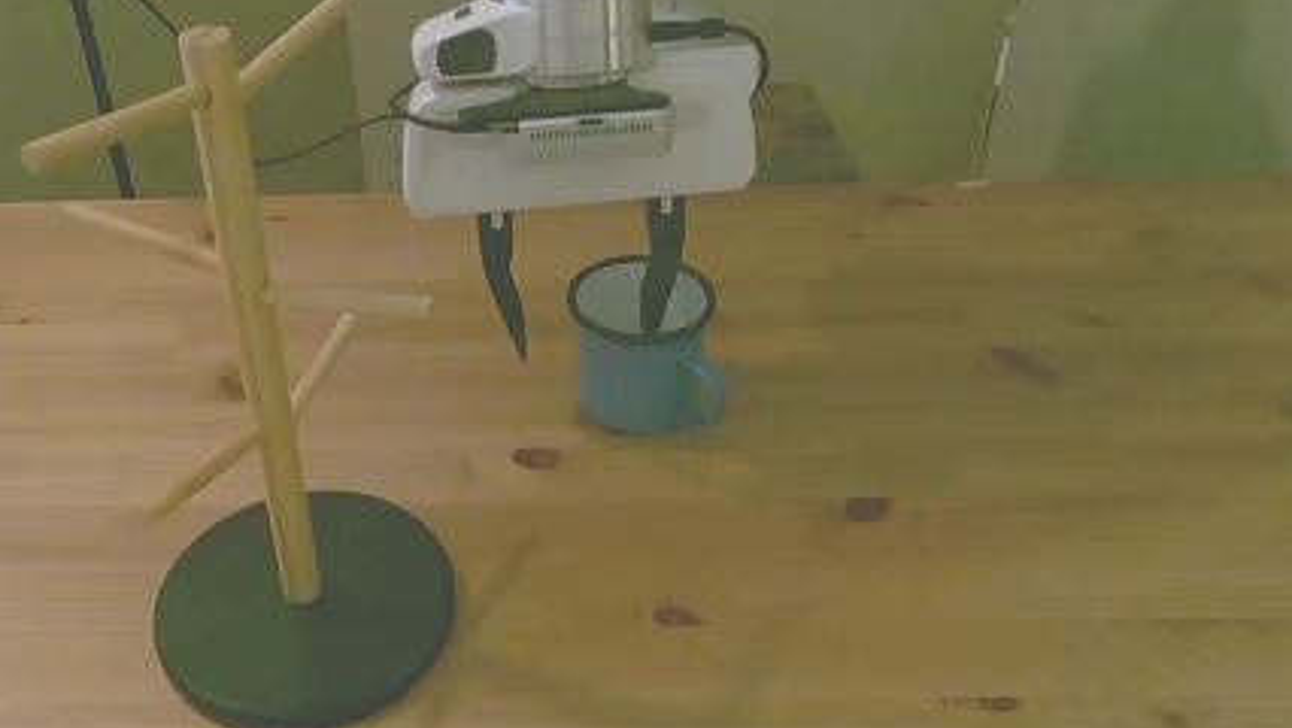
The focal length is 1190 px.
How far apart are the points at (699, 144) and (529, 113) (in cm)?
9.6
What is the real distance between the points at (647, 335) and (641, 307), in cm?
1.7
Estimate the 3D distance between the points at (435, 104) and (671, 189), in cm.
14.5
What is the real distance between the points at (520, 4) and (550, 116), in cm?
6.9
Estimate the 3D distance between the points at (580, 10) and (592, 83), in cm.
4.4
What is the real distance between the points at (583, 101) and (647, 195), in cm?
7.5
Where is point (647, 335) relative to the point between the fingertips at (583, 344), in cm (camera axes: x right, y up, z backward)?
3.7, 0.6, 1.2
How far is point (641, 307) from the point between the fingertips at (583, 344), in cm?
4.3
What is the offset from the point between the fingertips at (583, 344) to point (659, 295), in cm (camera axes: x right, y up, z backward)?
4.3, 3.0, 2.1
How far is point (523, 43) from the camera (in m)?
0.614
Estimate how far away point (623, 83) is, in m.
0.645
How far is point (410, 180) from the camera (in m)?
0.657
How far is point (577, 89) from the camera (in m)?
0.632
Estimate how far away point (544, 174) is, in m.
0.662
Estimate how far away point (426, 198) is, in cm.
66.3
